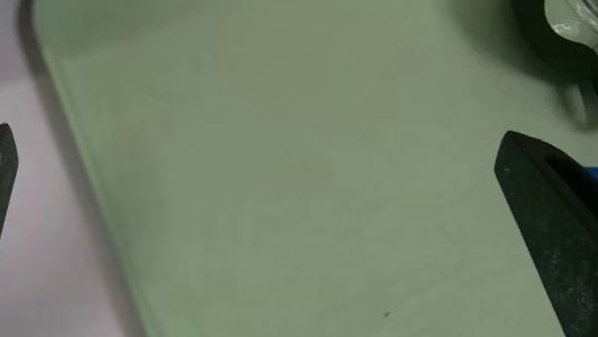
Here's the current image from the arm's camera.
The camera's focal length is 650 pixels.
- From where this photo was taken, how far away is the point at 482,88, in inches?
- It's about 11.5 inches away.
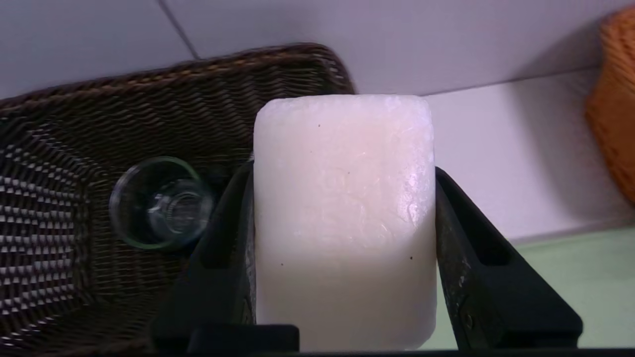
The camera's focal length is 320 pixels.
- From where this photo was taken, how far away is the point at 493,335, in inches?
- It's about 2.8 inches away.
